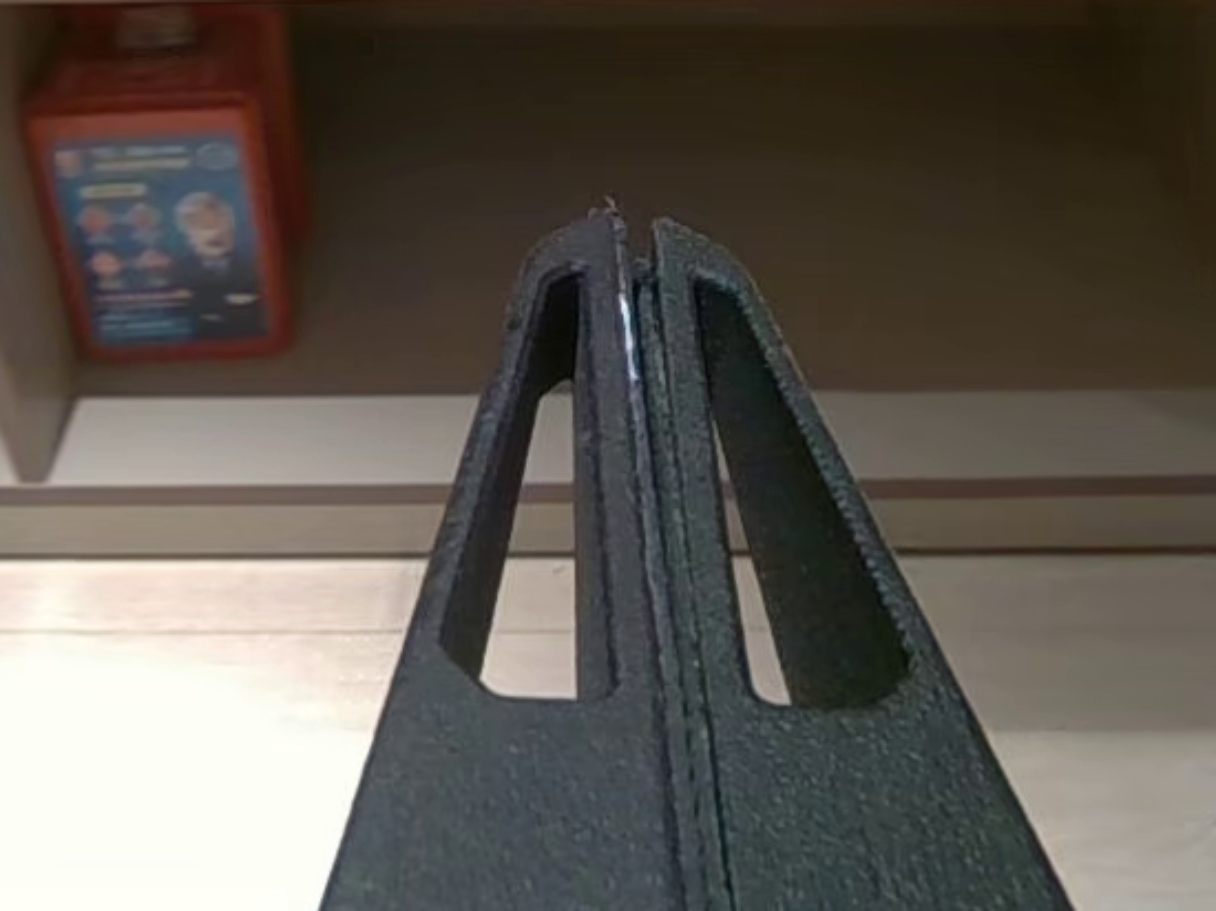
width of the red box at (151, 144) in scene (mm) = 141
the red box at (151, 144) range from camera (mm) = 824
